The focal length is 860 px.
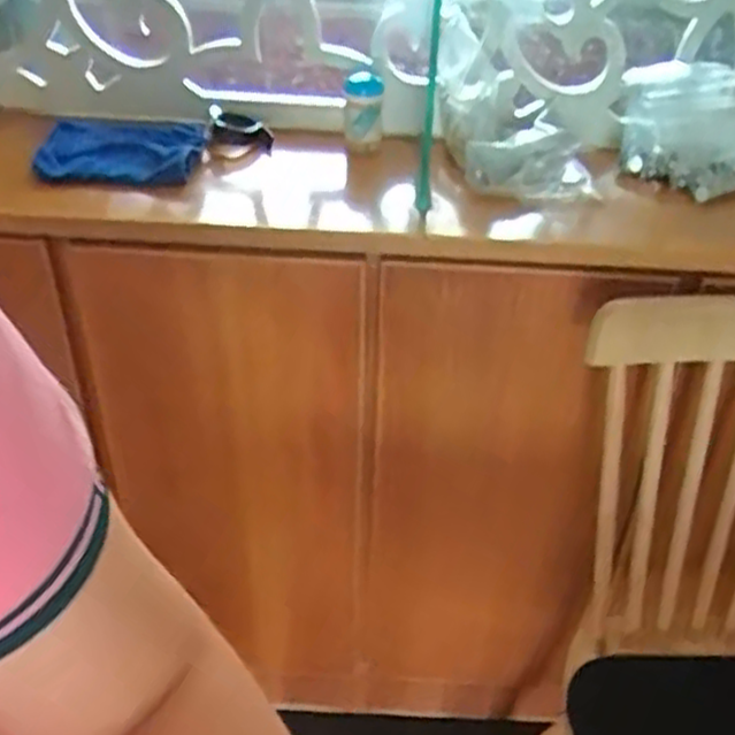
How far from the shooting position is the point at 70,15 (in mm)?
1052

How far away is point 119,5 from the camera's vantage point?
1032 millimetres

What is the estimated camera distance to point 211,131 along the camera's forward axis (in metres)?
1.049

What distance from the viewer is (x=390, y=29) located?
111.9 centimetres

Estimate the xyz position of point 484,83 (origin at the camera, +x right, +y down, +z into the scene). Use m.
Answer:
(0.140, -0.337, 1.030)

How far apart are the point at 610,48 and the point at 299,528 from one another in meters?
0.696

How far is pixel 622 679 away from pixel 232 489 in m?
0.505

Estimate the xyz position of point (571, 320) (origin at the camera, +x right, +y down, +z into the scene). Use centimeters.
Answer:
(20.8, -4.8, 87.5)

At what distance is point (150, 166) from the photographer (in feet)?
3.186

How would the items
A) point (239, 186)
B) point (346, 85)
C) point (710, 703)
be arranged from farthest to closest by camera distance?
point (239, 186)
point (346, 85)
point (710, 703)

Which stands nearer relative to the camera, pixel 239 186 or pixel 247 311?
pixel 247 311

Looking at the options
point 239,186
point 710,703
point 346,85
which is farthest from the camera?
point 239,186

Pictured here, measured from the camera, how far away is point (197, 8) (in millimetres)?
1052

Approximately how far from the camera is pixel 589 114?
1059 mm

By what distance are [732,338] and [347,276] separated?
1.312 feet

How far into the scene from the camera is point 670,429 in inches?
36.35

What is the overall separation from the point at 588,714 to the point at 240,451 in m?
0.500

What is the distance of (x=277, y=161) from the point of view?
1.116 meters

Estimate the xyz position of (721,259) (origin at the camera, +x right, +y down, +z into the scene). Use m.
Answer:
(0.390, -0.119, 0.937)

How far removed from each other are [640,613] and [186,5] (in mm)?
910

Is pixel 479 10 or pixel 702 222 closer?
pixel 702 222

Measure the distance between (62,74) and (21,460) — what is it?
95.7cm

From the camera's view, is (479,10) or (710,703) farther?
(479,10)
